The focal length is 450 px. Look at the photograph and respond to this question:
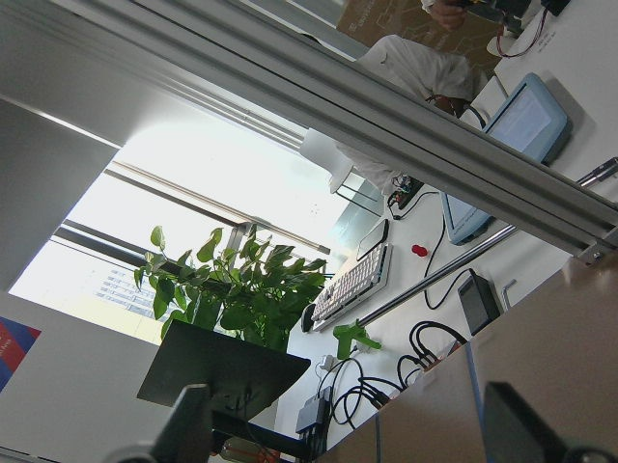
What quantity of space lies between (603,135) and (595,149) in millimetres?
23

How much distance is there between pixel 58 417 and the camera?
2174 mm

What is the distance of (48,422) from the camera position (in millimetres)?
2137

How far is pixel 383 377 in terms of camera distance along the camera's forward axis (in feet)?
3.108

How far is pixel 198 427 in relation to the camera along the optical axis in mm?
128

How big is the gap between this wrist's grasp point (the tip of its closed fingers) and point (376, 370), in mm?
873

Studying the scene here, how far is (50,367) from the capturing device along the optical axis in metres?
2.299

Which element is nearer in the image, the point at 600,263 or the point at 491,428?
the point at 491,428

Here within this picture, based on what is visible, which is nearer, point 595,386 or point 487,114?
point 595,386

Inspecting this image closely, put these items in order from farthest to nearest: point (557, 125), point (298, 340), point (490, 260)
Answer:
point (298, 340) > point (490, 260) > point (557, 125)

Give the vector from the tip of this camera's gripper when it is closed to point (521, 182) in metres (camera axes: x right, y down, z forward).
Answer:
(0.187, -0.104, 0.262)

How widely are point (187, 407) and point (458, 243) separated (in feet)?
2.595

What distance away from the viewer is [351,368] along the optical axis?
3.626ft

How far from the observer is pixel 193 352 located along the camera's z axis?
1.000 m

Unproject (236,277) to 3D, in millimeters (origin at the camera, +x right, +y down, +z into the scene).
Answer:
(-518, 317, 3105)

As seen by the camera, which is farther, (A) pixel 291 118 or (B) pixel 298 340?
(B) pixel 298 340

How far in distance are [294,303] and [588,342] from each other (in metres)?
2.568

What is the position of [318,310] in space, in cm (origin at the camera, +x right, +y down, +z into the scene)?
(2.3, 25.3, 144.6)

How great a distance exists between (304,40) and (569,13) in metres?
0.743

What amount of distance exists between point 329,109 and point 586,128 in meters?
0.503

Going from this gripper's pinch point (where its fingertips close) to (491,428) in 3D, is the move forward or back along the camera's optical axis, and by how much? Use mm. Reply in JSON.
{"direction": "back", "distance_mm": 22}

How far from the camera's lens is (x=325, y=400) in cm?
114.6

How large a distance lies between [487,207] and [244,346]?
26.41 inches

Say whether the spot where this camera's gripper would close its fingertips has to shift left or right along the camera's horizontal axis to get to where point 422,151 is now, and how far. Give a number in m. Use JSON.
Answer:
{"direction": "right", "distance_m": 0.089}

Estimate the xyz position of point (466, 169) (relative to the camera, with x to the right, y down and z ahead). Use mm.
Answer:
(144, -58, 415)

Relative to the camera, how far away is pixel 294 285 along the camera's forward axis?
303.2 cm

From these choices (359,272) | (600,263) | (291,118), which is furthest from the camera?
(359,272)
